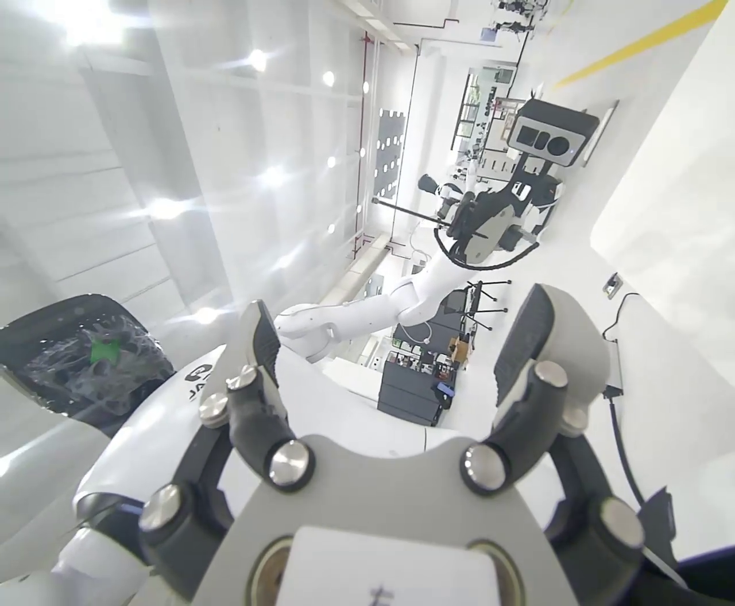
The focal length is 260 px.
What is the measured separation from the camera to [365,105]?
7.339 m

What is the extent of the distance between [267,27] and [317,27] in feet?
4.646

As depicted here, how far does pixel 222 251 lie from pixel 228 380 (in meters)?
5.348

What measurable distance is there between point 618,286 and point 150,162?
5.151 m

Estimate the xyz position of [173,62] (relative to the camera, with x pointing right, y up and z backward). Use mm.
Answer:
(-2861, 2916, -3373)

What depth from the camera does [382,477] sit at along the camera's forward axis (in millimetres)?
57

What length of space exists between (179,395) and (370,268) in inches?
287.34

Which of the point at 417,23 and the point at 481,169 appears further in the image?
the point at 417,23

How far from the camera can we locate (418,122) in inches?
293.77

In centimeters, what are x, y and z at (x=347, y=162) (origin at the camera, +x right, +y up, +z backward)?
(-117.6, 337.5, -710.7)

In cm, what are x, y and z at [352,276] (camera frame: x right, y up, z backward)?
(-107.7, 19.7, -749.6)

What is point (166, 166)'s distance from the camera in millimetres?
3560

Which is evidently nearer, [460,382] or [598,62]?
[598,62]

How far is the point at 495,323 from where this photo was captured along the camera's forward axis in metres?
3.384

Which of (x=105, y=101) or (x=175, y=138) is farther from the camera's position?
(x=175, y=138)

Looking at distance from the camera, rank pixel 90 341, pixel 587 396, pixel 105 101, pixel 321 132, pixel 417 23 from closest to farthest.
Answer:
1. pixel 587 396
2. pixel 90 341
3. pixel 105 101
4. pixel 321 132
5. pixel 417 23

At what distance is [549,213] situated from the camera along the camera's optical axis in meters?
2.697

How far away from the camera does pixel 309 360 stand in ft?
1.923

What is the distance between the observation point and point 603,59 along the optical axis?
2.404 m

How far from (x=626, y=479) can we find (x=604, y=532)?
1539mm

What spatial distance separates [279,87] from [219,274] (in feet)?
12.042

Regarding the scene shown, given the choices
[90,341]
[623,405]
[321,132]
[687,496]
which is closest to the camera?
[90,341]

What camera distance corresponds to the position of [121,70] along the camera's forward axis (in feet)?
9.756
